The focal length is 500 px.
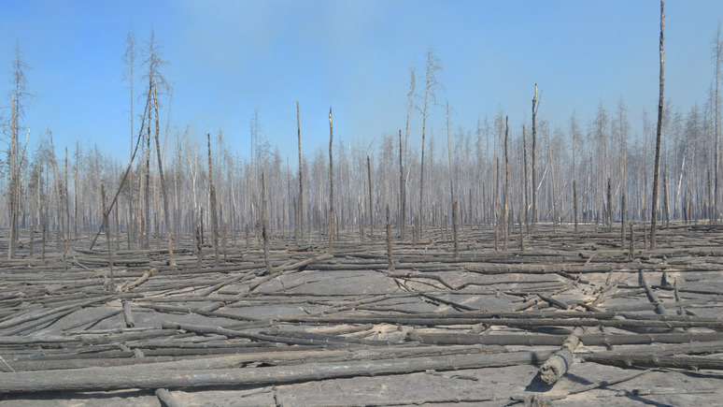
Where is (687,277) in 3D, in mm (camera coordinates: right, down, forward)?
(6100, 1379, 9328)

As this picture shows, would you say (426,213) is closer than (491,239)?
No

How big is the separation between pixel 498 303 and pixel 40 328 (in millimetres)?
6954

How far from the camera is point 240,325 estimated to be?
21.1ft

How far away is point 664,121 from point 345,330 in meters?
42.7

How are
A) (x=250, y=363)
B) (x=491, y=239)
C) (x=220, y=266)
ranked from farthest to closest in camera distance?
(x=491, y=239), (x=220, y=266), (x=250, y=363)

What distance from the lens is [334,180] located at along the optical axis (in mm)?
62344

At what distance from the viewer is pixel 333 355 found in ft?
15.2

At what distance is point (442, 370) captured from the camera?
14.7 feet

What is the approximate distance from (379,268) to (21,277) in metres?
7.84

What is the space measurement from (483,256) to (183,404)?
28.0 feet

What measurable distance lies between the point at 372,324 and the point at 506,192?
694 centimetres

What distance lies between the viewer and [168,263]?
1248 centimetres

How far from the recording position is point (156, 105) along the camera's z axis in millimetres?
13086

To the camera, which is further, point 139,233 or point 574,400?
point 139,233

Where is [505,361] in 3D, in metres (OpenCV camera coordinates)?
(1.31, 1.43, 4.54)

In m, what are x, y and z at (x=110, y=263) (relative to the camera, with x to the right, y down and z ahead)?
(-4.47, 1.06, 8.89)

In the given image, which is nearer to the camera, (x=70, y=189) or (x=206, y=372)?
(x=206, y=372)

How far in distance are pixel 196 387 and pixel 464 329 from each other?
330 centimetres

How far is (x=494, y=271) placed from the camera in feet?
33.7

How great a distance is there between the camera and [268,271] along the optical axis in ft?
35.1

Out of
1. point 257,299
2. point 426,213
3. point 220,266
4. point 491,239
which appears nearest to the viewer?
point 257,299

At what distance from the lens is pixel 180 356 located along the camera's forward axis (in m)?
4.91
